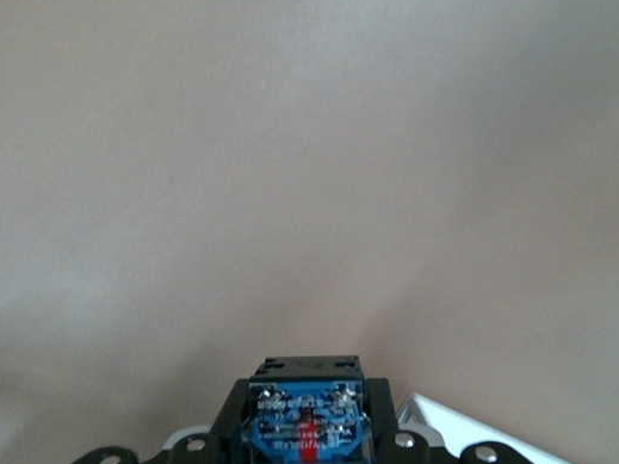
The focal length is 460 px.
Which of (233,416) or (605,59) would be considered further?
(605,59)

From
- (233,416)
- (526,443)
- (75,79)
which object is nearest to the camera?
(233,416)

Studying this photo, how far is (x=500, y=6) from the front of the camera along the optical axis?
38.0cm

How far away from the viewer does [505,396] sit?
17.51 inches

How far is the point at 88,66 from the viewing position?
14.96 inches

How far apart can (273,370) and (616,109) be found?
411mm

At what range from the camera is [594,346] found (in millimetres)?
437

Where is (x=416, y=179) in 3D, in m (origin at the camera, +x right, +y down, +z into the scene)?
(0.095, -0.046, 0.404)

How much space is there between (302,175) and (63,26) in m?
0.220

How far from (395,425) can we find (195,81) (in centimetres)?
33.5

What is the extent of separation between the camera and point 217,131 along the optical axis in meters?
0.393

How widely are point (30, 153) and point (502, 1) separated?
0.412m

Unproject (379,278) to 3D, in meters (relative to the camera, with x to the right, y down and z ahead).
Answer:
(0.065, 0.043, 0.419)

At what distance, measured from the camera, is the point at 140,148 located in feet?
1.289

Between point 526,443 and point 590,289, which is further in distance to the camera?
point 526,443

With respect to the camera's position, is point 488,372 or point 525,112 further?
point 488,372

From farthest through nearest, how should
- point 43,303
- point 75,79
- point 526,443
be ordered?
point 526,443
point 43,303
point 75,79

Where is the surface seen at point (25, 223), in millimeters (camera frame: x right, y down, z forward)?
(-237, -7, 400)

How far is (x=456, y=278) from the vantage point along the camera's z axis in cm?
42.1

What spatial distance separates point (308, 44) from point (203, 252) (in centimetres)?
19.7

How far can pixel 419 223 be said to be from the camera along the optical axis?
1.350 feet

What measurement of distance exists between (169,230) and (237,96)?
0.128 meters

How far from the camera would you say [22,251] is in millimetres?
405
